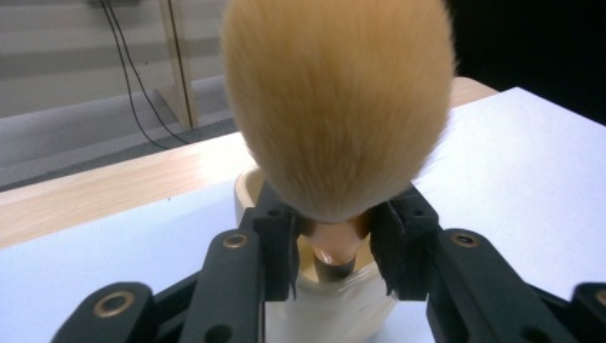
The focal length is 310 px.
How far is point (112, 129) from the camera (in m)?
1.36
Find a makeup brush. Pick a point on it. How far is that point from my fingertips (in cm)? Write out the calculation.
Where the fingertips would meet: at (329, 192), depth ≈ 11.4 cm
Makeup brush: at (339, 69), depth ≈ 5.3 cm
Ahead = object depth - fingertip depth = 5.3 - 11.4 = -6.1 cm
Right of the fingertips ≈ -0.3 cm
Down from the fingertips ≈ -2.5 cm
Distance = √(ahead² + right² + down²) = √((-6.1)² + (-0.3)² + (-2.5)²) = 6.6 cm
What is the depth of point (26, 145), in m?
1.23
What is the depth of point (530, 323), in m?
0.05
